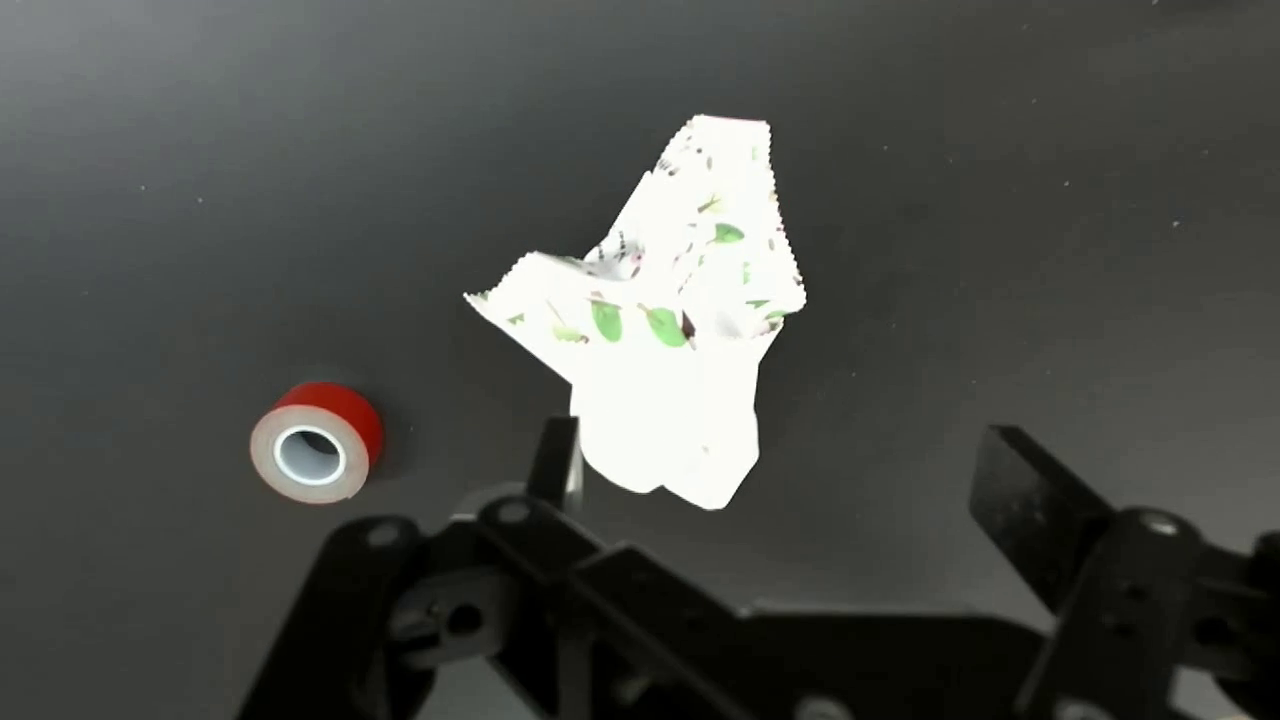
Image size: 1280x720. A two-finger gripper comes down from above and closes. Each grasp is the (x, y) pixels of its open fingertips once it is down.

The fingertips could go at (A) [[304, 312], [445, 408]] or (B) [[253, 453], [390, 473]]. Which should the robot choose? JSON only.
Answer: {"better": "B", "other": "misses"}

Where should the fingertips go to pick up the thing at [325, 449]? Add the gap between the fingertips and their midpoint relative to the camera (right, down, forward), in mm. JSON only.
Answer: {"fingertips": [[252, 392], [395, 474]], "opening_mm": 74, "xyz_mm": [-149, 34, 345]}

